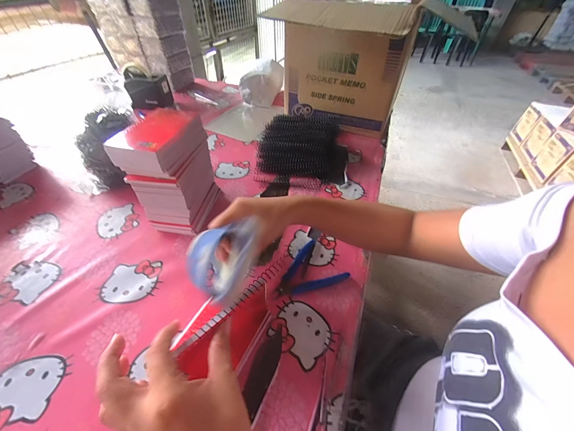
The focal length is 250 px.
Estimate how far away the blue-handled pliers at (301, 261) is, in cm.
40.2
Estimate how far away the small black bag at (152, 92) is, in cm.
82.1
